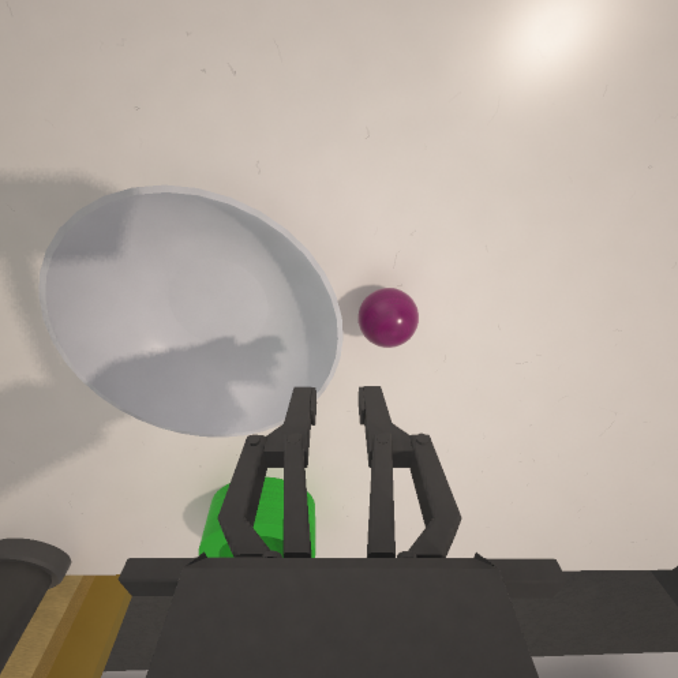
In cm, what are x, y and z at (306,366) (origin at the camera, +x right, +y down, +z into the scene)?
(-2.4, 1.9, 22.8)

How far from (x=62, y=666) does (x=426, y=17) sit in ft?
5.779

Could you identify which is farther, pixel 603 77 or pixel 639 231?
pixel 639 231

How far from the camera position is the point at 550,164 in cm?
19.5

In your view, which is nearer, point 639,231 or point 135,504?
point 639,231

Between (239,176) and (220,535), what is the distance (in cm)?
30.1

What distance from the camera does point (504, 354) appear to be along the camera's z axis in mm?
270

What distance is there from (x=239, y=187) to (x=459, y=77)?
0.129 m

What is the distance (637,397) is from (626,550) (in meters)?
0.327

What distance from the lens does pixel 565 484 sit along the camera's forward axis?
0.379 m

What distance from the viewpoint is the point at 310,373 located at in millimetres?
224

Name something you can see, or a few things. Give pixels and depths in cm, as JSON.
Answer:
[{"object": "bowl", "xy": [190, 310], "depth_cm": 22.4}, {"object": "ball", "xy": [388, 318], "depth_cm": 20.0}]

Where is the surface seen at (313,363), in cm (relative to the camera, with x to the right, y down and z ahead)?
(-1.9, 1.7, 22.3)

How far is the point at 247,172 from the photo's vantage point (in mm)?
185

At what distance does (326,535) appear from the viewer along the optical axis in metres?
0.405

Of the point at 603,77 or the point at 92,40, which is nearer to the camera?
the point at 92,40

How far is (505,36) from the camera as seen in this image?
16.2 cm

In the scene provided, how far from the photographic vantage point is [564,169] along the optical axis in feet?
0.648
